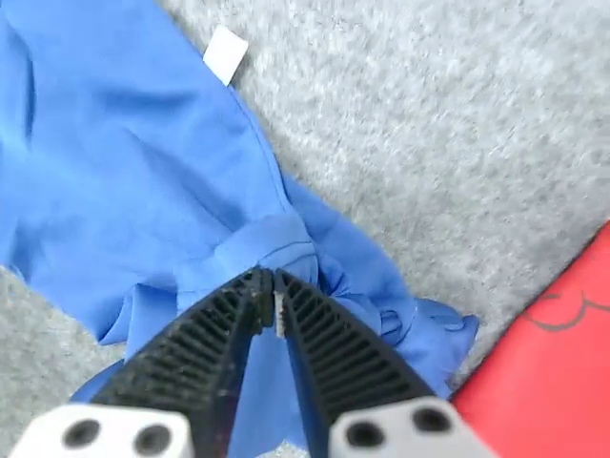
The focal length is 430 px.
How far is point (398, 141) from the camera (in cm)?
19.0
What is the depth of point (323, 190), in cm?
19.7
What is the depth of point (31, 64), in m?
0.183
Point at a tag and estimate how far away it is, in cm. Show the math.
Position in the image: (226, 53)
Edges: (214, 73), (235, 34)
Span in the image = sqrt((235 - 214)^2 + (73 - 34)^2) = 44 px
Physical span: about 1.8 cm
Distance = focal length * physical span / span in the image = 430 * 1.8 / 44 = 17.6 cm
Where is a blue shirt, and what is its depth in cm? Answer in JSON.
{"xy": [134, 172], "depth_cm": 18.6}
